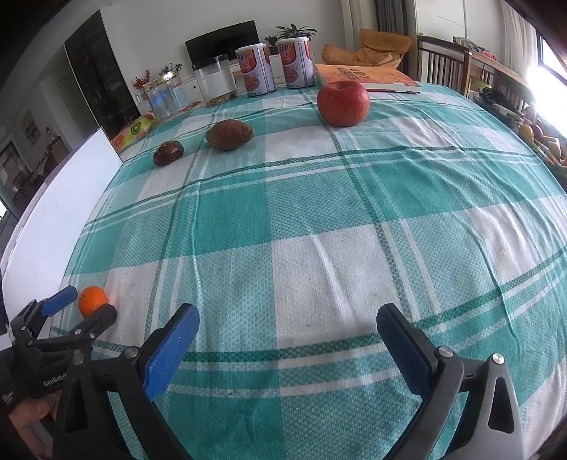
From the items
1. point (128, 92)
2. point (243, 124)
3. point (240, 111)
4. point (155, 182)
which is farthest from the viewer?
point (128, 92)

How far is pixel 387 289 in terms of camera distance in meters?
0.122

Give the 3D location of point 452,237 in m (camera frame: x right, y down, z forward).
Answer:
(0.126, -0.004, 0.132)

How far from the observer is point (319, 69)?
14.31 inches

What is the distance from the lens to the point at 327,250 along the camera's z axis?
146mm

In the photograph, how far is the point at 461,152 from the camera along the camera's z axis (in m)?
0.188

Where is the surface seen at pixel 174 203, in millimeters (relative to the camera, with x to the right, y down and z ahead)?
(-118, -42, 205)

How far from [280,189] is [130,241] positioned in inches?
6.45

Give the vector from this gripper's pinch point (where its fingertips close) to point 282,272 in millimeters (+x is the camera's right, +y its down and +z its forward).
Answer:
(-4, -17, 11)

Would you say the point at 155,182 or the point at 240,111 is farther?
the point at 240,111

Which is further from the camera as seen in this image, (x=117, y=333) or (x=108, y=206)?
(x=108, y=206)

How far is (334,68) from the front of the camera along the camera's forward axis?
367 mm

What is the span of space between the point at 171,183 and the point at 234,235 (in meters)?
0.138

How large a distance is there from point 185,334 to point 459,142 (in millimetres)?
352

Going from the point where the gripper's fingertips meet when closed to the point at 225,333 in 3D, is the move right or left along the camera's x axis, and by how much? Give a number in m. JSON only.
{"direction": "left", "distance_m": 0.038}

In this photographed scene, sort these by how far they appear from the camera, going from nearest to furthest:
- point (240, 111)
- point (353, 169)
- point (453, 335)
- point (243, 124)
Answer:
point (453, 335) → point (353, 169) → point (243, 124) → point (240, 111)

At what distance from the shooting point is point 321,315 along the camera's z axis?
0.121 metres

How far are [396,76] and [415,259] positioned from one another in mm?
451

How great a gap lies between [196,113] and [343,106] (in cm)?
35.1

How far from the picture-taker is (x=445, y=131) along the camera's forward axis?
0.217 m

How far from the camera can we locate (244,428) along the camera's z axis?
0.283ft

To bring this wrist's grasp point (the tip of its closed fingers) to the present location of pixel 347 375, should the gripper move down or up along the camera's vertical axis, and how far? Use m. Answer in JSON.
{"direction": "down", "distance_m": 0.034}

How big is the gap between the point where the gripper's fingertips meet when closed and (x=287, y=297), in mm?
4

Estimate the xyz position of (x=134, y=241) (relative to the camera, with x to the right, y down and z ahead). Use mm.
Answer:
(-157, -2, 186)

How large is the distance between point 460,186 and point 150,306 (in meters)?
0.296

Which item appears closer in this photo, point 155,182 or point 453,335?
point 453,335

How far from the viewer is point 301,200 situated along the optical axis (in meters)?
0.178
